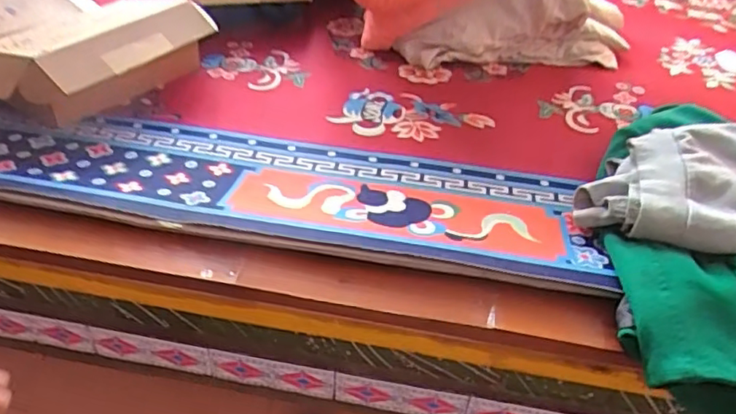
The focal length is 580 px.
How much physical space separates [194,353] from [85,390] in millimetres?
534

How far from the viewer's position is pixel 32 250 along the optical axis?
792mm

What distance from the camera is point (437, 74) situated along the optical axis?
1.308 meters

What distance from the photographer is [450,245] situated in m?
0.832

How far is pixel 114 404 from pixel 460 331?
0.871 meters

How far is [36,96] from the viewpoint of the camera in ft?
3.289

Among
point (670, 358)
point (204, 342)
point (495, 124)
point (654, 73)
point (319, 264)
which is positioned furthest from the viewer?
point (654, 73)

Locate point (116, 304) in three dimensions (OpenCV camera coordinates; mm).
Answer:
(-379, 147, 859)

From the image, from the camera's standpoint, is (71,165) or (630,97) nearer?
(71,165)

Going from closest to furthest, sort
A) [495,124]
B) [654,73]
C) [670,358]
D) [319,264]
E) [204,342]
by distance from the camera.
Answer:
1. [670,358]
2. [319,264]
3. [204,342]
4. [495,124]
5. [654,73]

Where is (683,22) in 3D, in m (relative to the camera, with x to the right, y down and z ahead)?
(0.810, -0.471, 1.584)

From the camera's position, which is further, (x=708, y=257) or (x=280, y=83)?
(x=280, y=83)

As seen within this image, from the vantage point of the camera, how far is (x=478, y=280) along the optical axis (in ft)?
2.555

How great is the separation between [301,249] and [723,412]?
54.9 centimetres

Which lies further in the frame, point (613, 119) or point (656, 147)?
point (613, 119)

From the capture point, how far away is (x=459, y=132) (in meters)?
1.151

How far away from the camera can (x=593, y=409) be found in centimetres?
81.2

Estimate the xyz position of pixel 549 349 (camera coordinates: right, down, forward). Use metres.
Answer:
(0.230, 0.183, 0.743)

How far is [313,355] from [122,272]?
29.3cm

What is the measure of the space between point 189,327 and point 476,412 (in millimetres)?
445

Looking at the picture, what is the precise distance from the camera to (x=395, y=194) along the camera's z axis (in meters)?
0.937

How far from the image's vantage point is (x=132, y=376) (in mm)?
1235

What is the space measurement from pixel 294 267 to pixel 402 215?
0.671 ft
